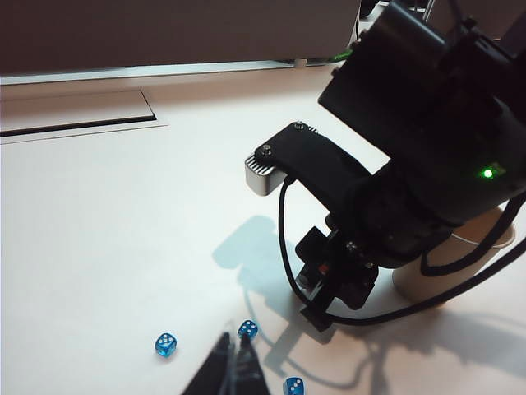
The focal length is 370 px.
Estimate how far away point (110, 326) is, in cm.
28.4
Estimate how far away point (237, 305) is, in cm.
31.3
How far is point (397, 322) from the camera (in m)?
0.32
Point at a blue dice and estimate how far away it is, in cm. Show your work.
Position in the image: (164, 345)
Opposite edges: (158, 336), (173, 352)
Apparent size = √((173 - 158)² + (352 - 336)²) = 22 px
True size ≈ 1.6 cm
Depth = focal length · true size / apparent size = 370 · 1.6 / 22 = 26.9 cm
